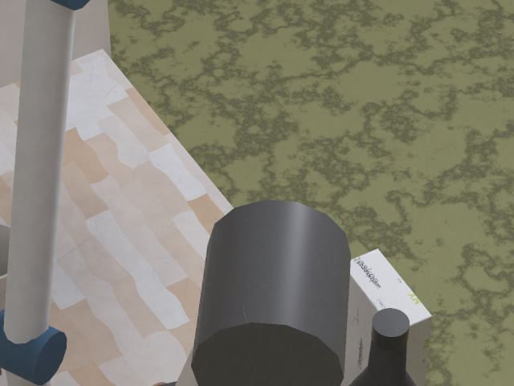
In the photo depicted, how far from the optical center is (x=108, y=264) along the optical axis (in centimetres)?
181.0

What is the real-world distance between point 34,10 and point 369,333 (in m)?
0.448

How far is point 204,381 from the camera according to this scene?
1168 mm

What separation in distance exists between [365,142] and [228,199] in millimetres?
294

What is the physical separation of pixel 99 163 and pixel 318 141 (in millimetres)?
1320

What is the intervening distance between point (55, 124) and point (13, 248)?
0.432ft

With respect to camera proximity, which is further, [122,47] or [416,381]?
[122,47]

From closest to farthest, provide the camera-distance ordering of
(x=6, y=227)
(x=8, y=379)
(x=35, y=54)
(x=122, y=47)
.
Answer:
1. (x=35, y=54)
2. (x=8, y=379)
3. (x=6, y=227)
4. (x=122, y=47)

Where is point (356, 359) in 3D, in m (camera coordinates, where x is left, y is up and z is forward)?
(-0.094, -0.156, 1.612)

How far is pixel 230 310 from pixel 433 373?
172.6cm

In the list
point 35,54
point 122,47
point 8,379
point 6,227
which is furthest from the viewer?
point 122,47

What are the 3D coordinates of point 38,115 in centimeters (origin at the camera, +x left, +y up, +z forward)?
(17.7, 6.3, 138.2)

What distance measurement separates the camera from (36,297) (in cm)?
148.1

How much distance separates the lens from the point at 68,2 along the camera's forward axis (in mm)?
1316

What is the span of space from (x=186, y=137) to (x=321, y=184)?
278 mm

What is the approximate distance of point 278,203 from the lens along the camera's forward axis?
3.919 feet

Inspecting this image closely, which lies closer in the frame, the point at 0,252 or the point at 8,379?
the point at 8,379

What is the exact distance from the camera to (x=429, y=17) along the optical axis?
345.2 centimetres

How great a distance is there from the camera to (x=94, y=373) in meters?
1.708

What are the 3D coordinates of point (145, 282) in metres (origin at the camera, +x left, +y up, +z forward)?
(0.116, -0.094, 1.792)

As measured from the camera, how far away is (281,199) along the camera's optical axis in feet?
10.157

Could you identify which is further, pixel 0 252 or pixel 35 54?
pixel 0 252

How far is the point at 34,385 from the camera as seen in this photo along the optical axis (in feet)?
5.061
